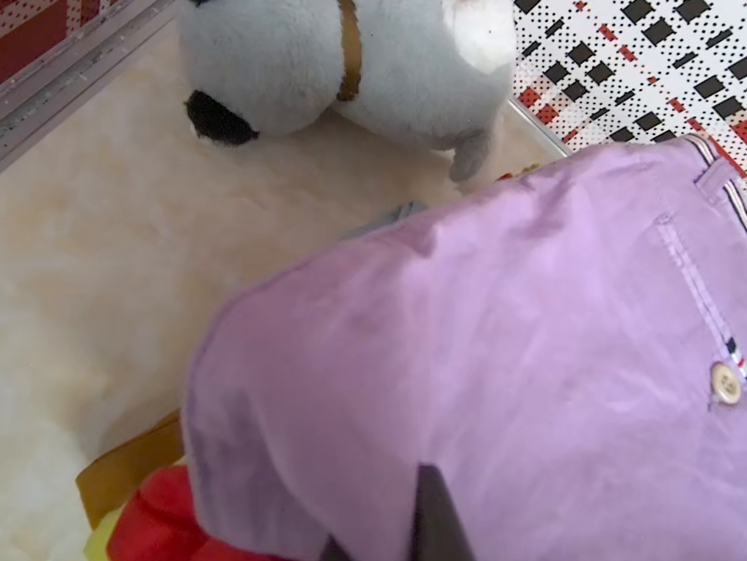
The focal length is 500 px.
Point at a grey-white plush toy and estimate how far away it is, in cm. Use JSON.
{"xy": [386, 39], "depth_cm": 32.8}
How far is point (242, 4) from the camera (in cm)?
28.8
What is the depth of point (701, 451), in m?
0.186
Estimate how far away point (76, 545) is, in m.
0.228
